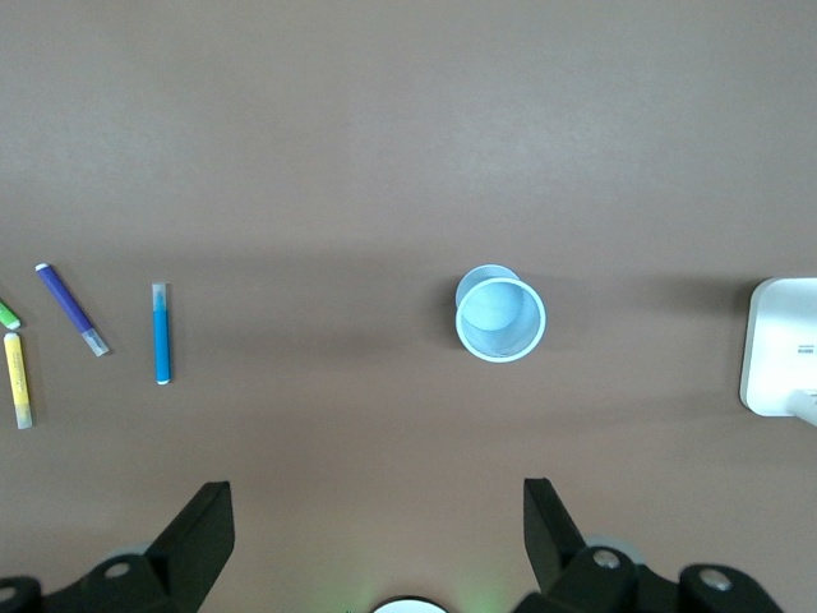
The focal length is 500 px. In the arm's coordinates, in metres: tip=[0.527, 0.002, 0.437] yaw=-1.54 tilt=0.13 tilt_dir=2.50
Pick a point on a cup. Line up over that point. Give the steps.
Cup: at (501, 312)
Where the gripper would land: (428, 279)
Error right in the image ≈ 0.086 m
Error up in the image ≈ -0.038 m
Image right, in the arm's axes = (cos(yaw), sin(yaw)) = (cos(-1.54), sin(-1.54)) = (0.031, -1.000)
Image up, in the arm's axes = (-sin(yaw), cos(yaw)) = (1.000, 0.031)
Move = error right × image right + error up × image up = 0.086 × (0.031, -1.000) + (-0.038) × (1.000, 0.031) = (-0.035, -0.087) m
Goal = tip + move = (0.527, 0.002) + (-0.035, -0.087) = (0.492, -0.085) m
Distance to move = √((-0.035)² + (-0.087)²) = 0.094 m
Lined up before moving (within 0.02 m)? 0.094 ≥ 0.02, so no
